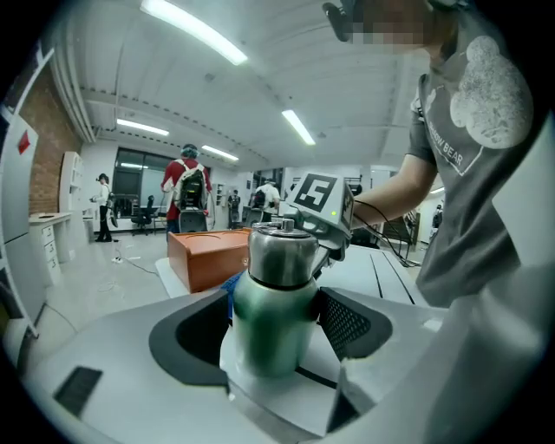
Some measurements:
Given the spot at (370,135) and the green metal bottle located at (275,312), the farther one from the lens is the spot at (370,135).
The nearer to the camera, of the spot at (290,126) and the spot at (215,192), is the spot at (290,126).
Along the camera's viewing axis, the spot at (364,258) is 46cm out.
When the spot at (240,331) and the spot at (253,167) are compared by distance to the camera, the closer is the spot at (240,331).
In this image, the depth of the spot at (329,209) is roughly 15cm.
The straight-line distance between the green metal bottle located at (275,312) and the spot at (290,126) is 334cm.
